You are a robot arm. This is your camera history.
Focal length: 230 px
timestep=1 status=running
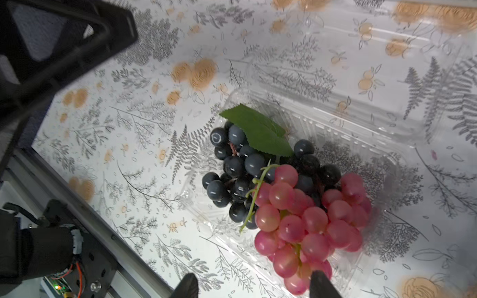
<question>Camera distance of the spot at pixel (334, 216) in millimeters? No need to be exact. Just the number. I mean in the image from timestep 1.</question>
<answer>166</answer>
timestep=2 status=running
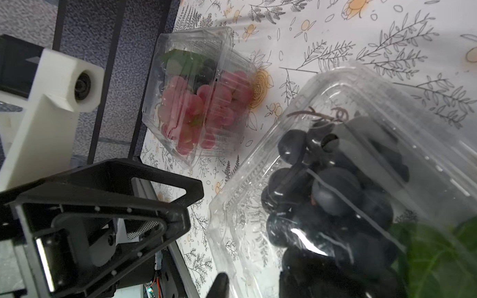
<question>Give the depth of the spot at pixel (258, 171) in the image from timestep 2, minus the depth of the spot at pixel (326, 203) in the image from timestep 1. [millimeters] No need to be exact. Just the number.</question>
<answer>52</answer>
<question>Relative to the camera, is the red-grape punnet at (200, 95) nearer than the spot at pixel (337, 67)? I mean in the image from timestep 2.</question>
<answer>no</answer>
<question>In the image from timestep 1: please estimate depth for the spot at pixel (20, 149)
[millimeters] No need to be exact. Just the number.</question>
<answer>525</answer>
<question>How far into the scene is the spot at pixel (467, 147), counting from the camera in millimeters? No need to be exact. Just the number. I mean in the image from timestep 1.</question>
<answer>183</answer>
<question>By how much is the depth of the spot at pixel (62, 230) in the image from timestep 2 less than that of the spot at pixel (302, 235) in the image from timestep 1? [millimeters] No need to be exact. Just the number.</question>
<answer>29</answer>
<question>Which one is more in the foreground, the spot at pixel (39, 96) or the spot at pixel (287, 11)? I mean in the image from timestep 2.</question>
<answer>spot at pixel (39, 96)</answer>
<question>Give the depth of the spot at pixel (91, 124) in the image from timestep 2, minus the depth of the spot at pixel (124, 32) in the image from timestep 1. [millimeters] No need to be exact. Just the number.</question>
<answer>431</answer>
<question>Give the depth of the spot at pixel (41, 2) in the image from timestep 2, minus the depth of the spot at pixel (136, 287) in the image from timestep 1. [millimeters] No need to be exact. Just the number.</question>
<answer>139</answer>
